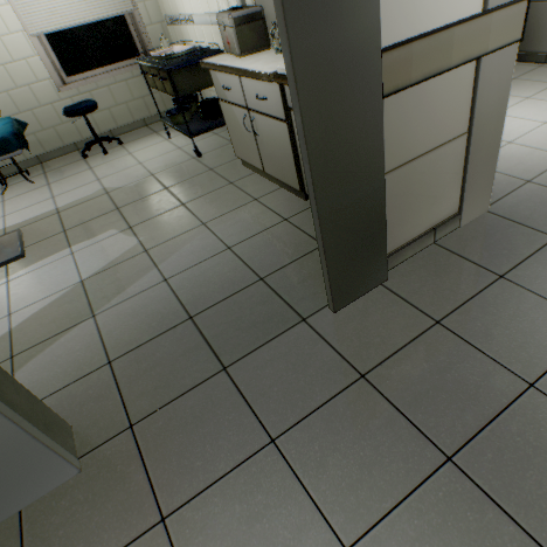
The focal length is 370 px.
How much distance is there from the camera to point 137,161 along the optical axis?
4.77 meters

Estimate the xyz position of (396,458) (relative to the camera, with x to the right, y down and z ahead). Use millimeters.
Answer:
(481, 722, 1362)

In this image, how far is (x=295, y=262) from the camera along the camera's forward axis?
98.4 inches

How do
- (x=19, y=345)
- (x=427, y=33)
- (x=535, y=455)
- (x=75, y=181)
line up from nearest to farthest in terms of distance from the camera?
(x=535, y=455) → (x=427, y=33) → (x=19, y=345) → (x=75, y=181)

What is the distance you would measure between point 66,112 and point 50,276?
285cm

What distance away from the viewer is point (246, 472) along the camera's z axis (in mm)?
1471

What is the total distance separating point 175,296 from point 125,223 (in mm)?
1345

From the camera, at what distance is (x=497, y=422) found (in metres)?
1.37

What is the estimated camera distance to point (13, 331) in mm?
2612

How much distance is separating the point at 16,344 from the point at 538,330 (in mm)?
2990

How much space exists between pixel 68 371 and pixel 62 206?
2.53 metres

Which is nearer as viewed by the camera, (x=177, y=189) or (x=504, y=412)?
(x=504, y=412)

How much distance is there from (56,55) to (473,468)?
630 cm

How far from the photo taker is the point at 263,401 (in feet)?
5.63

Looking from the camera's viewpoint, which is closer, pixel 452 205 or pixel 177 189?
pixel 452 205

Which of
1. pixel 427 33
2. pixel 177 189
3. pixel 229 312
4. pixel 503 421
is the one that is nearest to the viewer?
pixel 503 421

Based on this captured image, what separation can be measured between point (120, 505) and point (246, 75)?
2687mm

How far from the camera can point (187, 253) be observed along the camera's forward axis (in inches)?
114

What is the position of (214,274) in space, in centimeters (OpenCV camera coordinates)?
(-39, 2, 260)

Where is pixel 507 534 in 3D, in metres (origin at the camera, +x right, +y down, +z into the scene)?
(0.76, 0.85, 1.09)

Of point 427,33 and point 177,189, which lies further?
point 177,189

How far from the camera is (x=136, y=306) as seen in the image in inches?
99.0

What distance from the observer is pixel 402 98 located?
1721 millimetres
